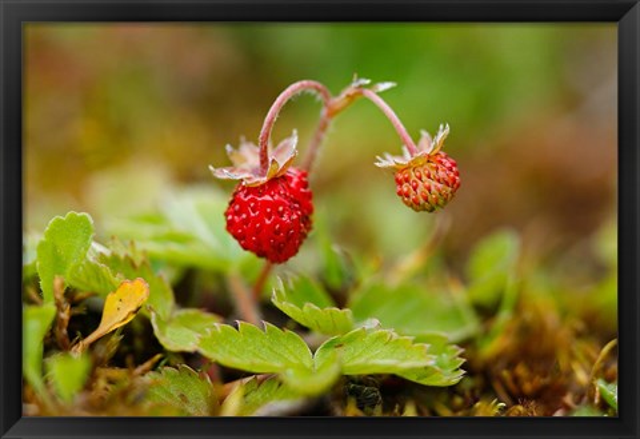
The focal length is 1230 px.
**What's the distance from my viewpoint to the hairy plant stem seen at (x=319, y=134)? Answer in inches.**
Approximately 6.9 in.

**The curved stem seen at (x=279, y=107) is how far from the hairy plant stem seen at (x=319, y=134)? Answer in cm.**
That's roughly 1.7 cm.

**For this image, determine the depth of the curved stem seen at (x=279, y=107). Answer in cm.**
Roughly 15.9 cm.

